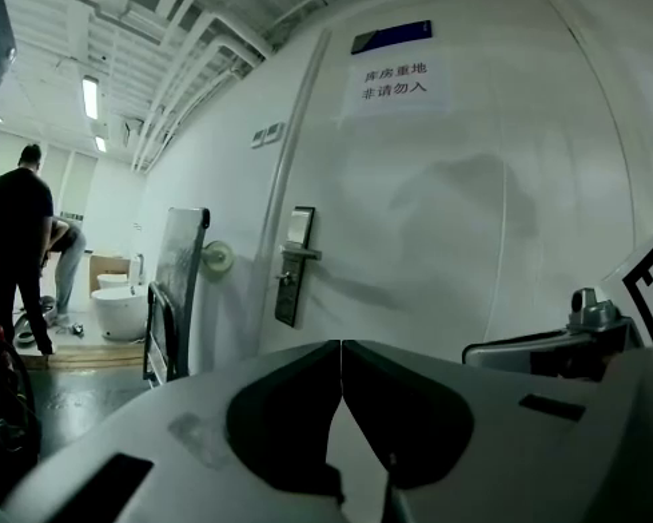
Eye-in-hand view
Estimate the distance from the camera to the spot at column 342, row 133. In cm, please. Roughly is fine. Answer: 49
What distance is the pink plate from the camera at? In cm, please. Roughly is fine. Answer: No pink plate in this image.
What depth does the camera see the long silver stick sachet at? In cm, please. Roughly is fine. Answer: Not in frame.
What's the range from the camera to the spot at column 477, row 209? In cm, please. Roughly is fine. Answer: 32
